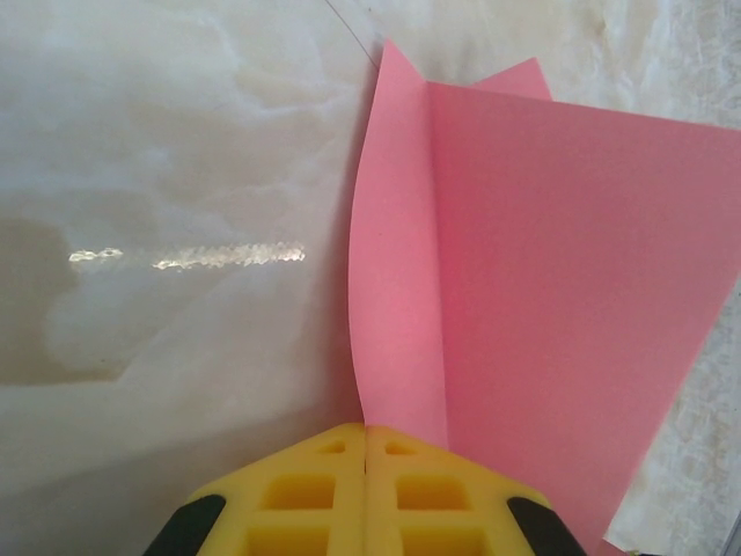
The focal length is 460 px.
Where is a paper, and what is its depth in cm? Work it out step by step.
Position in the image: (547, 248)
Endpoints: (351, 252), (697, 351)
Size in the image = √((697 − 351)² + (351 − 252)²) = 360 px
True size ≈ 6.9 cm
Distance from the camera = focal length × true size ÷ size in the image = 460 × 6.9 ÷ 360 = 8.8 cm
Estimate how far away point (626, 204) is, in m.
0.082
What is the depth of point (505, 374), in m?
0.102
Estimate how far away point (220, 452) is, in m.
0.083
